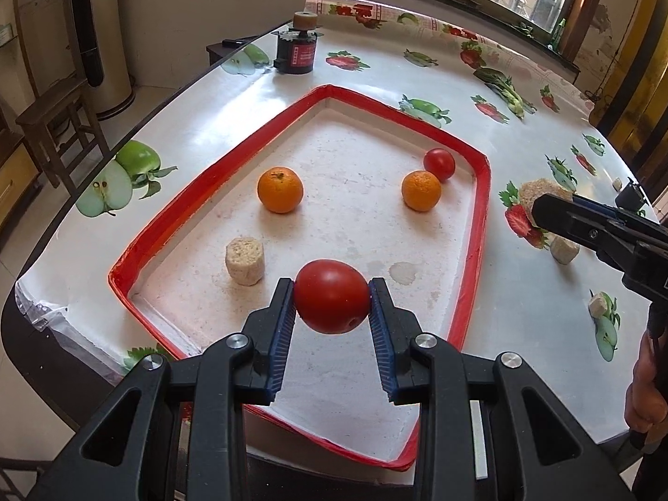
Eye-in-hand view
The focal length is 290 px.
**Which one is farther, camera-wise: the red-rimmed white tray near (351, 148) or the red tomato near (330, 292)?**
The red-rimmed white tray is deeper.

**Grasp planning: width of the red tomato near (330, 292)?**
roughly 3.0 cm

